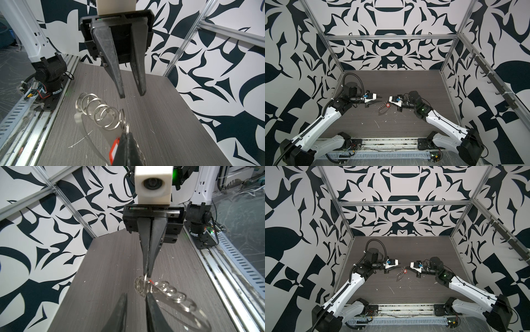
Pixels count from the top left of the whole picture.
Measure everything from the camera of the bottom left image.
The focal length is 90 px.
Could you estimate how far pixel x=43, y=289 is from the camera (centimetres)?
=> ~47.4 centimetres
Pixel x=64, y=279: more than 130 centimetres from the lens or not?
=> no
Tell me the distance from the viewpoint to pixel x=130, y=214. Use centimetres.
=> ~14.8 centimetres
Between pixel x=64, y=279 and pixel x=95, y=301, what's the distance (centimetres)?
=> ~29.8 centimetres
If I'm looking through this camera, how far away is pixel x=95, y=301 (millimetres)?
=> ~427 millimetres
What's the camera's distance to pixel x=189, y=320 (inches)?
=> ~10.9 inches
